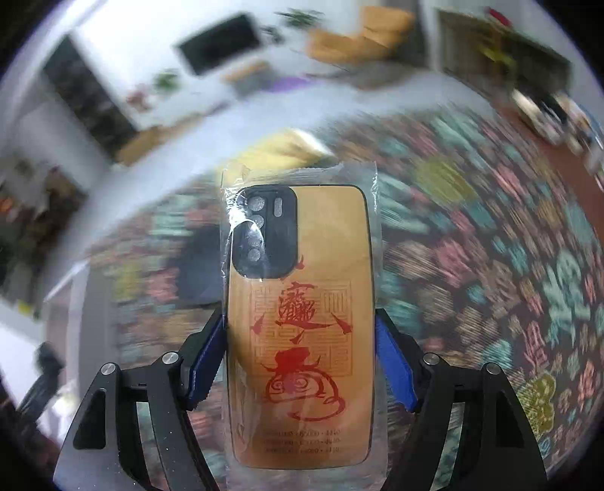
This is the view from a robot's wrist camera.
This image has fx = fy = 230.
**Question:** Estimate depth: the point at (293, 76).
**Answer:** Its depth is about 1942 millimetres.

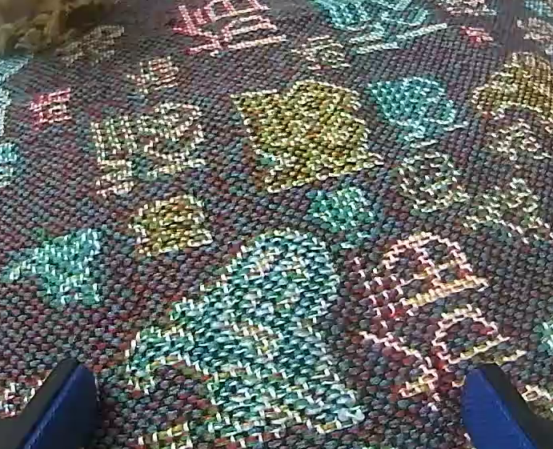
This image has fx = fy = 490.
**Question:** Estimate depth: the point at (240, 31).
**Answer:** Its depth is about 205 millimetres.

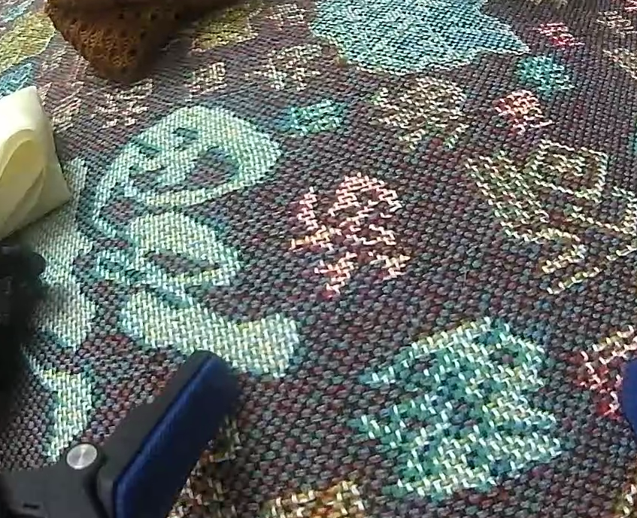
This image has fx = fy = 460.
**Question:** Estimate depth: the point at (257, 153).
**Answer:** Its depth is about 160 millimetres.

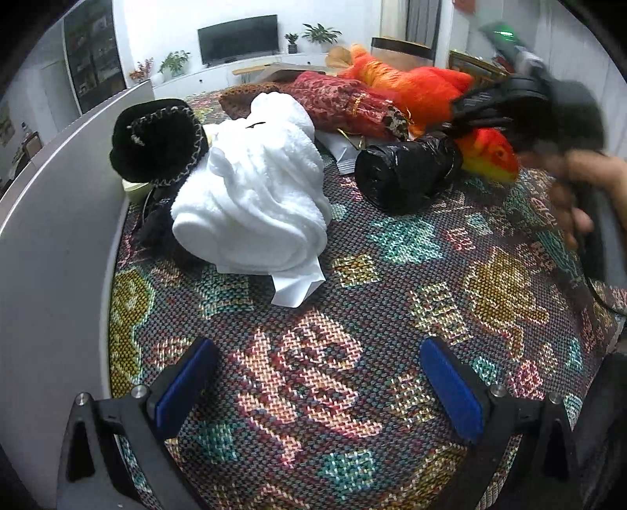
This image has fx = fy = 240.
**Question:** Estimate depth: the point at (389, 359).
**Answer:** Its depth is about 105 millimetres.

